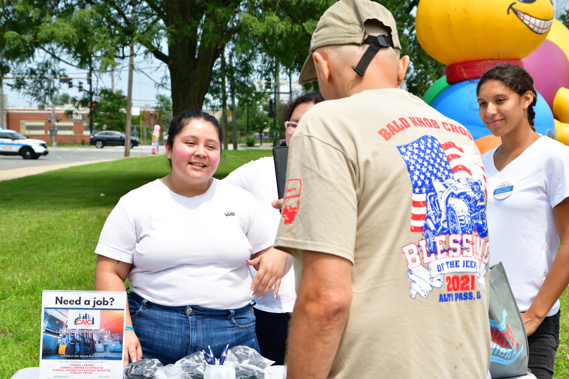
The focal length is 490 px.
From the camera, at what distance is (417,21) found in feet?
23.2

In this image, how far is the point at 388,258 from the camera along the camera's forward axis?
3.88 ft

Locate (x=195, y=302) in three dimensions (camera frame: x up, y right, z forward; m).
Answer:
(-0.53, -0.42, 2.30)

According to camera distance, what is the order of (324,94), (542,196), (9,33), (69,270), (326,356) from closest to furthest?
(326,356) → (324,94) → (542,196) → (69,270) → (9,33)

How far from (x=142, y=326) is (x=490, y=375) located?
4.99 feet

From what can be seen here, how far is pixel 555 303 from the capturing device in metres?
2.22

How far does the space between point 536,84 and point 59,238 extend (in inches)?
314

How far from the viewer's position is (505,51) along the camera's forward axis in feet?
21.4

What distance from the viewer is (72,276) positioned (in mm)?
5723

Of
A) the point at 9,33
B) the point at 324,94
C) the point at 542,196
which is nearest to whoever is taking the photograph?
the point at 324,94

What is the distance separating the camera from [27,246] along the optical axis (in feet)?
23.7

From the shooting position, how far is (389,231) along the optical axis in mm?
1181

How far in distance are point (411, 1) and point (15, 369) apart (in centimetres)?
1372

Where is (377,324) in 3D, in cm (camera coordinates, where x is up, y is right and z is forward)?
(-33, 22, 118)

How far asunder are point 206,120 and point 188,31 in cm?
849

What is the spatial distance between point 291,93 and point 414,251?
2552mm

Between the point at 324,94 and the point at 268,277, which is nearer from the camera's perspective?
the point at 324,94

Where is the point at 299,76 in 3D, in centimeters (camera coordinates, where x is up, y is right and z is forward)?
(43, 5, 183)

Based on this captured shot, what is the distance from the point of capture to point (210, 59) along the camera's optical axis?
12.5m

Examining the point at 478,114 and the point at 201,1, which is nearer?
the point at 478,114

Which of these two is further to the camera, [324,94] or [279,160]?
[279,160]

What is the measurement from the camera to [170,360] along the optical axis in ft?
7.52

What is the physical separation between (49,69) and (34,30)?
2504 mm
